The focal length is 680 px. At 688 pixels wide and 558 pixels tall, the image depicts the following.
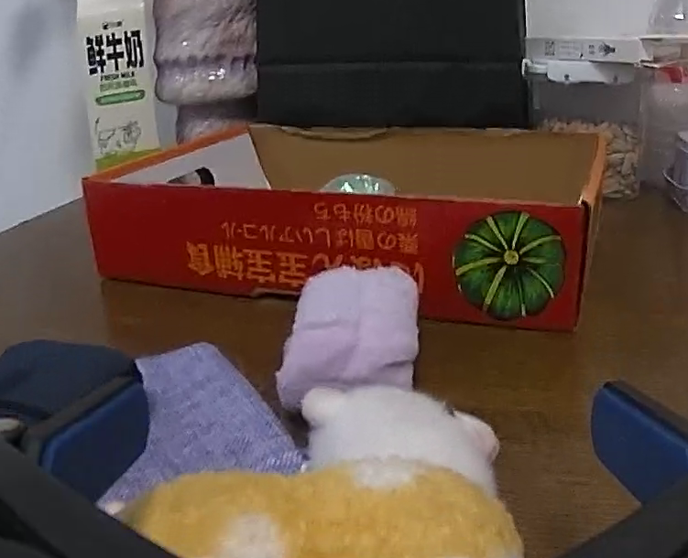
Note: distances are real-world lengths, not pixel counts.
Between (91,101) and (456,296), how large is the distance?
0.46 metres

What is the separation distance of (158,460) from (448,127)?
427 mm

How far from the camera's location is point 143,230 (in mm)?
427

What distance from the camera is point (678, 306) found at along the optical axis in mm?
364

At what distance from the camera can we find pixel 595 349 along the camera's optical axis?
326mm

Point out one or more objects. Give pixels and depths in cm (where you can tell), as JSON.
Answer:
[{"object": "open red cardboard box", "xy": [334, 252]}, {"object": "lilac cloth", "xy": [206, 417], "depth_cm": 27.7}, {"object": "pouch", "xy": [41, 371], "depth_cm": 25.5}, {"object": "rolled lilac fluffy sock", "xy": [353, 335], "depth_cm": 26.5}]

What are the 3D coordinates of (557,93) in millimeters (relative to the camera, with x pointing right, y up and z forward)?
(187, 161, 562)

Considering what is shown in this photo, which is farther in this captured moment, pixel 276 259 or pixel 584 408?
pixel 276 259

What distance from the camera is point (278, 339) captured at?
14.23 inches

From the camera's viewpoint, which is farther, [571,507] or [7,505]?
[571,507]

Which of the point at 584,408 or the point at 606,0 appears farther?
the point at 606,0

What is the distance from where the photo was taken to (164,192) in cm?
40.7

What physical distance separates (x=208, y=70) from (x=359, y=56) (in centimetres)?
15.4

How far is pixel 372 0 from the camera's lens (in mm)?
574

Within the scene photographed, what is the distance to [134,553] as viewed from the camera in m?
0.06

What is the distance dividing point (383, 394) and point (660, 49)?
1.377ft

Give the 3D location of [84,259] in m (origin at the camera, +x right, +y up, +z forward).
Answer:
(-0.201, 0.013, 0.504)

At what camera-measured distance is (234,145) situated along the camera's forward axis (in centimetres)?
60.2
